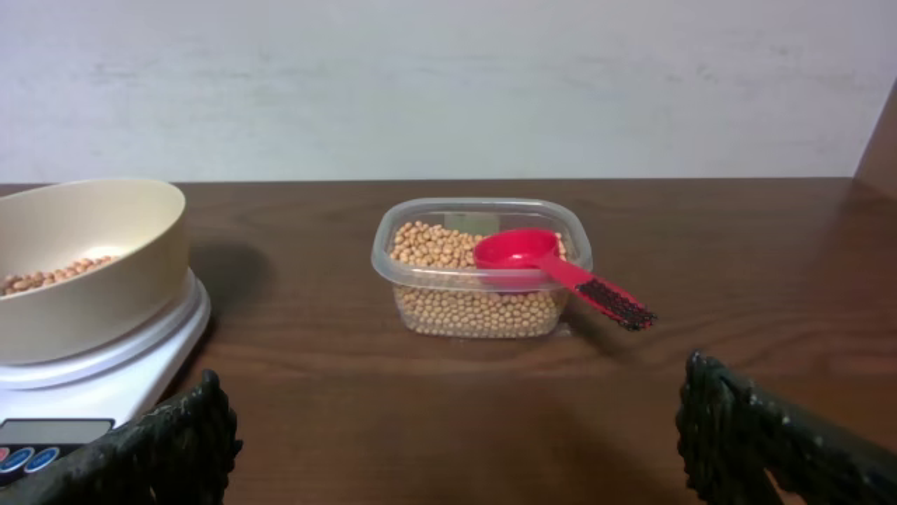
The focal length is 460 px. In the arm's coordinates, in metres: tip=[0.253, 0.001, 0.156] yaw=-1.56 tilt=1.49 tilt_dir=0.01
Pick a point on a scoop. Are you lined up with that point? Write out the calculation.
Scoop: pixel (515, 250)
Going straight down, the gripper lands: below the picture
Error right in the picture ≈ 0.054 m
Error up in the picture ≈ 0.240 m
Picture right, in the arm's axes = (cos(yaw), sin(yaw)) = (cos(-1.56), sin(-1.56)) = (0.011, -1.000)
Picture up, in the arm's axes = (-sin(yaw), cos(yaw)) = (1.000, 0.011)
Move = error right × picture right + error up × picture up = 0.054 × (0.011, -1.000) + 0.240 × (1.000, 0.011) = (0.241, -0.051) m
New position = tip + move = (0.253, 0.001) + (0.241, -0.051) = (0.494, -0.050) m
Distance to move = √(0.241² + (-0.051)²) = 0.246 m
Lined up (within 0.02 m)? 0.246 ≥ 0.02, so no
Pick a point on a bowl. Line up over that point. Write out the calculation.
Bowl: pixel (70, 222)
Going straight down, the gripper lands: below the picture
Error right in the picture ≈ -0.300 m
Error up in the picture ≈ 0.259 m
Picture right, in the arm's axes = (cos(yaw), sin(yaw)) = (cos(-1.56), sin(-1.56)) = (0.011, -1.000)
Picture up, in the arm's axes = (-sin(yaw), cos(yaw)) = (1.000, 0.011)
Move = error right × picture right + error up × picture up = -0.300 × (0.011, -1.000) + 0.259 × (1.000, 0.011) = (0.256, 0.303) m
New position = tip + move = (0.253, 0.001) + (0.256, 0.303) = (0.509, 0.304) m
Distance to move = √(0.256² + 0.303²) = 0.397 m
Lined up already (within 0.02 m)? 0.397 ≥ 0.02, so no
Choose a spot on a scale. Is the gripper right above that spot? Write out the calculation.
Scale: pixel (70, 397)
Going straight down, the gripper lands: below the picture
Error right in the picture ≈ -0.232 m
Error up in the picture ≈ 0.132 m
Picture right, in the arm's axes = (cos(yaw), sin(yaw)) = (cos(-1.56), sin(-1.56)) = (0.011, -1.000)
Picture up, in the arm's axes = (-sin(yaw), cos(yaw)) = (1.000, 0.011)
Move = error right × picture right + error up × picture up = -0.232 × (0.011, -1.000) + 0.132 × (1.000, 0.011) = (0.129, 0.233) m
New position = tip + move = (0.253, 0.001) + (0.129, 0.233) = (0.382, 0.234) m
Distance to move = √(0.129² + 0.233²) = 0.266 m
Lined up (within 0.02 m)? 0.266 ≥ 0.02, so no
